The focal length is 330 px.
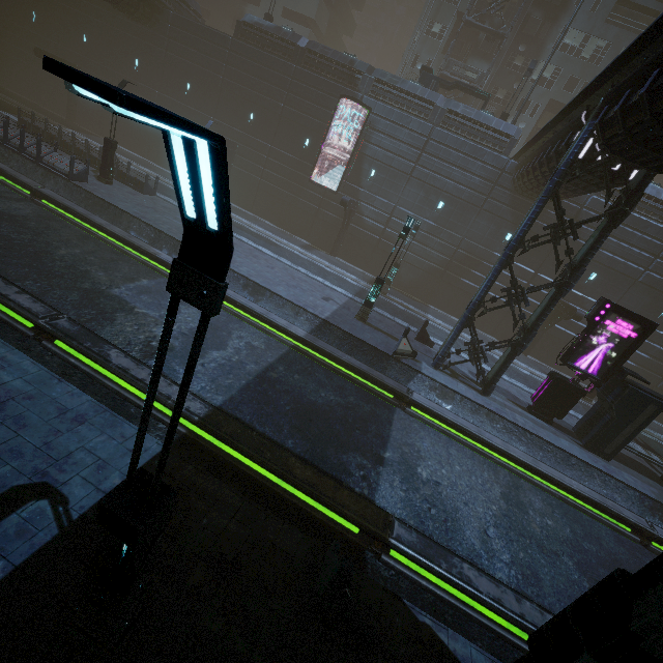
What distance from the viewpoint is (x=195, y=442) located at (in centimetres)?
806

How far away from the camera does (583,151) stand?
13148 millimetres

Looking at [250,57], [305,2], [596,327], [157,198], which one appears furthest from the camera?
[305,2]

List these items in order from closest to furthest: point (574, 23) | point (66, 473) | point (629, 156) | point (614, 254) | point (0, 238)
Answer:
point (66, 473) < point (629, 156) < point (0, 238) < point (614, 254) < point (574, 23)

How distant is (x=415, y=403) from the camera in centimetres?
1334

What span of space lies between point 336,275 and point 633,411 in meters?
17.6

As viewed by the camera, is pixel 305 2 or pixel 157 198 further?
pixel 305 2

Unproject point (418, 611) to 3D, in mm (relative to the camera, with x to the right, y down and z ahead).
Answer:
(1509, 4887, 5781)

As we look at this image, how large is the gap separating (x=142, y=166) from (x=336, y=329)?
2543cm

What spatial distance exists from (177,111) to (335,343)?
28.8 metres

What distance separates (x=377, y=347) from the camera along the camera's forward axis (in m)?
15.4

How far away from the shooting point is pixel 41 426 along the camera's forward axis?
231 inches

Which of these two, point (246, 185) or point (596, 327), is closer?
point (596, 327)

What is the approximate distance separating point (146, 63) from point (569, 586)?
4386cm

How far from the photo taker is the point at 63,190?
17.6 m

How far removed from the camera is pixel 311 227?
2973 cm

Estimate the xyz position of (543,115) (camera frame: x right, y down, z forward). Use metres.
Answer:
(22.31, -22.74, 34.91)

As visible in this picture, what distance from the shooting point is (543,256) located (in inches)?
987

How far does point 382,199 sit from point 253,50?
1581 cm

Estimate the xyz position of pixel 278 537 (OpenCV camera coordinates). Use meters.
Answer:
(-0.95, 3.66, 5.89)

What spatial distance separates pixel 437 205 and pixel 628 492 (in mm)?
21128

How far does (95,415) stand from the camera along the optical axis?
6.46 metres
